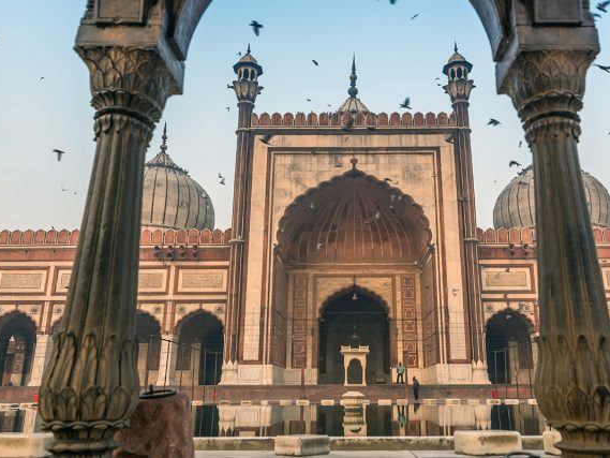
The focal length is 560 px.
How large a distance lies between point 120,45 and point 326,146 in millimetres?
20155

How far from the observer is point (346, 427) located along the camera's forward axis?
9.07 m

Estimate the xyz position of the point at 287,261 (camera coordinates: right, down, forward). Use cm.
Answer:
(-74, 146, 2538)

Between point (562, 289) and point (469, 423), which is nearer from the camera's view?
point (562, 289)

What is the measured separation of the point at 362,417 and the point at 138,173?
958 centimetres

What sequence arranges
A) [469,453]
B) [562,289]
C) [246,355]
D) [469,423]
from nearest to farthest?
[562,289] → [469,453] → [469,423] → [246,355]

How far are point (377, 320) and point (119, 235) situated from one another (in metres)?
26.4

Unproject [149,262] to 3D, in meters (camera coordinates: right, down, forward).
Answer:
(-6.51, 1.41, 24.25)

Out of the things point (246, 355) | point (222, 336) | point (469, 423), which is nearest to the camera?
point (469, 423)

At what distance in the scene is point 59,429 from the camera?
304cm

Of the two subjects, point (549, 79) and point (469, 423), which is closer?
point (549, 79)

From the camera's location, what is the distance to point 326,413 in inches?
545

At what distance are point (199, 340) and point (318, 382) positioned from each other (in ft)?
19.2

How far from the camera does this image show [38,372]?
74.6 feet

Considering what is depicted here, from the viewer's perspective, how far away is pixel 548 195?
133 inches

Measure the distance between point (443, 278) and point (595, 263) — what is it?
62.7ft

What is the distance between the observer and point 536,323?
22.0 meters

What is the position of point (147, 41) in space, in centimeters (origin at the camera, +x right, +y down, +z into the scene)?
(-102, -123, 375)

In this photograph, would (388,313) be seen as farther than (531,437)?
Yes

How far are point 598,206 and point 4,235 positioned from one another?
97.7 feet

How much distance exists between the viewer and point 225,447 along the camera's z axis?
21.3 feet

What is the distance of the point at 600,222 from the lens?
29841mm

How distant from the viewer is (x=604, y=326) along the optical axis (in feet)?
9.97
